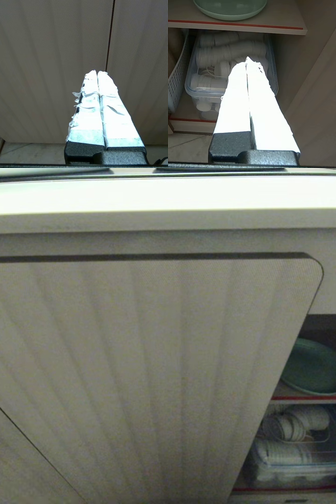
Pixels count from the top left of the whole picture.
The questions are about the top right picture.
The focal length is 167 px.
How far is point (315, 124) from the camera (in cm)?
33.9
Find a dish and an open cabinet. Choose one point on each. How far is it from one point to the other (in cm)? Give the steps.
Dish: pixel (229, 0), depth ~ 47.4 cm
Open cabinet: pixel (325, 67), depth ~ 30.4 cm
Difference across the image ~ 27.0 cm
Depth difference = 47.4 - 30.4 = 17.0 cm
Straight-line distance = sqrt(difference across the image**2 + depth difference**2) = sqrt(27.0**2 + 17.0**2) = 31.9 cm
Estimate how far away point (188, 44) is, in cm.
72.9
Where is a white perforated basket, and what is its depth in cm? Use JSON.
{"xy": [175, 85], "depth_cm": 64.0}
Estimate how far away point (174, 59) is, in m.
0.634
